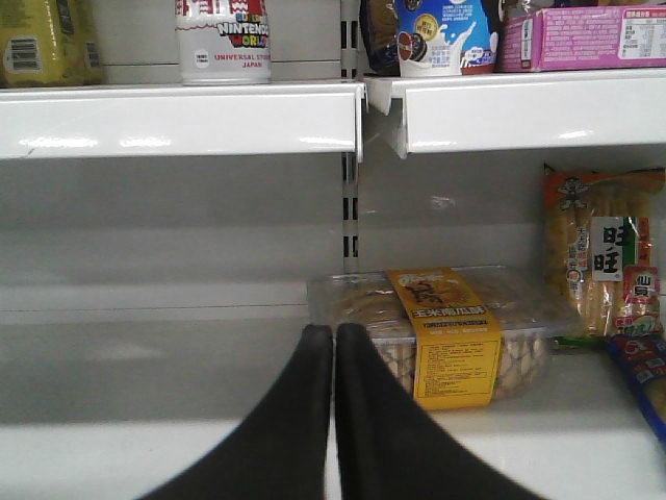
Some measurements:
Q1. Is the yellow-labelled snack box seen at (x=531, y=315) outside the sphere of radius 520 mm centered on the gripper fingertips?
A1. no

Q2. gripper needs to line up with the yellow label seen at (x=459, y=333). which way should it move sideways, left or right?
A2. right

